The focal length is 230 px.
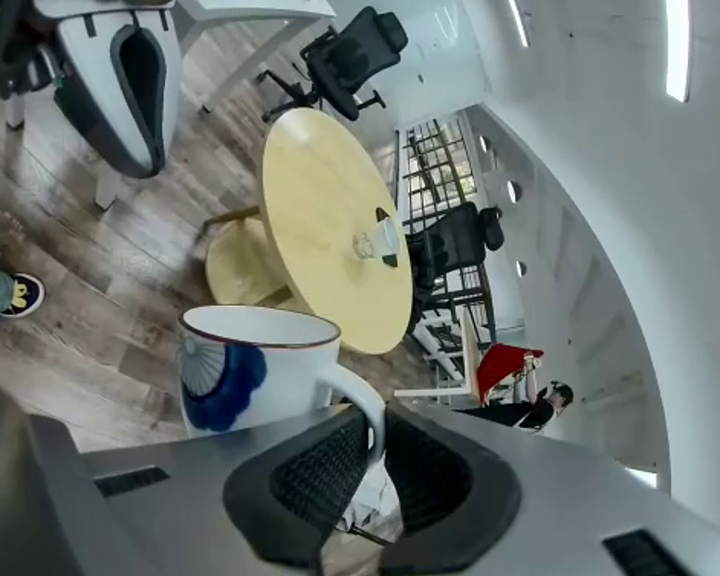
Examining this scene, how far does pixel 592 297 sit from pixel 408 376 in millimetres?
4106

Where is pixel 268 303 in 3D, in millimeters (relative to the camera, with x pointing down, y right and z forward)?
(39, -235, 575)

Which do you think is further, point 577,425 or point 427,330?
point 577,425

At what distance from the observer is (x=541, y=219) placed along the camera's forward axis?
4.31m

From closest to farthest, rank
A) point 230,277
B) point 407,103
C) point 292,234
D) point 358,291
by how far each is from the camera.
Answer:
point 292,234
point 358,291
point 230,277
point 407,103

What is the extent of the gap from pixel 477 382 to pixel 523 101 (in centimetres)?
523.7

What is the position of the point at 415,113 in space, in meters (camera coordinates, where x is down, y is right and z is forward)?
(-3.915, 1.168, 4.371)

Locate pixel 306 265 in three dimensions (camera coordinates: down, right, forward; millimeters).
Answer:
(-36, -83, 357)

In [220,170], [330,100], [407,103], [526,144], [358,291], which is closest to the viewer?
[358,291]

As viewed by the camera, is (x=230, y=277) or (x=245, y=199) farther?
(x=245, y=199)

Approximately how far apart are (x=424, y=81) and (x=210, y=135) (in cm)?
491.4

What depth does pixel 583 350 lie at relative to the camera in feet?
12.45

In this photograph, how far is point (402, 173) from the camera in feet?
12.98

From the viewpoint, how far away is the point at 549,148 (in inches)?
91.37

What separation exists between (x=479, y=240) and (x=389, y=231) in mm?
1273

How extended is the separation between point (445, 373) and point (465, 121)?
606.5 cm

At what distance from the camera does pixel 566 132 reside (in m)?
2.29

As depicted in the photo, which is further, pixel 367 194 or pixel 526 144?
pixel 526 144

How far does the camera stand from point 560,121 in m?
2.45

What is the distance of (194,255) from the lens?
866mm

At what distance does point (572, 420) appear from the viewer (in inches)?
136.70

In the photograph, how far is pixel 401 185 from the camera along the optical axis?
365.1 cm

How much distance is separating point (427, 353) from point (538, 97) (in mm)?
5454
